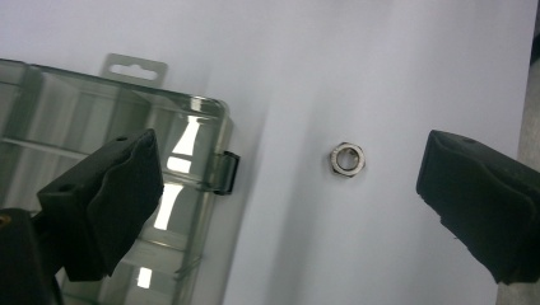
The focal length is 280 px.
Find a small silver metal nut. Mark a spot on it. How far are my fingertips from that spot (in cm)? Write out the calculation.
Where the fingertips would meet: at (295, 168), depth ≈ 11.2 cm
Small silver metal nut: at (345, 148), depth ≈ 17.9 cm
Ahead = object depth - fingertip depth = 17.9 - 11.2 = 6.7 cm
Right of the fingertips ≈ 3.9 cm
Down from the fingertips ≈ -0.9 cm
Distance = √(ahead² + right² + down²) = √(6.7² + 3.9² + (-0.9)²) = 7.8 cm
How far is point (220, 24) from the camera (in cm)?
20.6
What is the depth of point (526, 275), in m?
0.061
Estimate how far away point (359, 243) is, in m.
0.177
